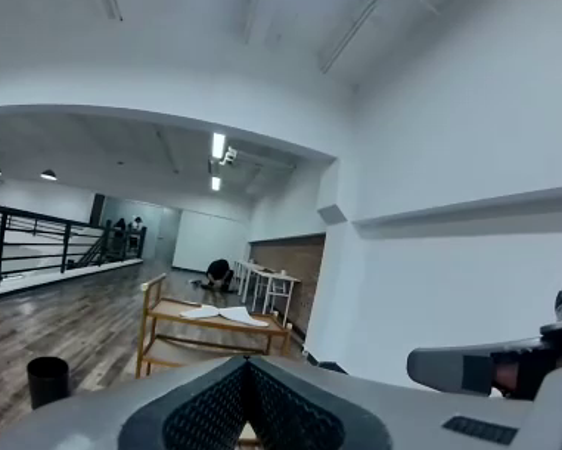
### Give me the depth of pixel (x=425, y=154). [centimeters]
Around 149.5 centimeters.

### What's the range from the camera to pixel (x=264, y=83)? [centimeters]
The camera is 213.9 centimeters from pixel (x=264, y=83).

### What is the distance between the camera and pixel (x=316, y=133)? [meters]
Looks like 2.253 meters.

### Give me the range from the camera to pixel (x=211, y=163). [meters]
Roughly 4.526 meters from the viewpoint.

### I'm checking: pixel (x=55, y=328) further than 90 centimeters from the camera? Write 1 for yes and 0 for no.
1

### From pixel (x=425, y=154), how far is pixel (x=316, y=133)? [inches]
Close to 43.0 inches.

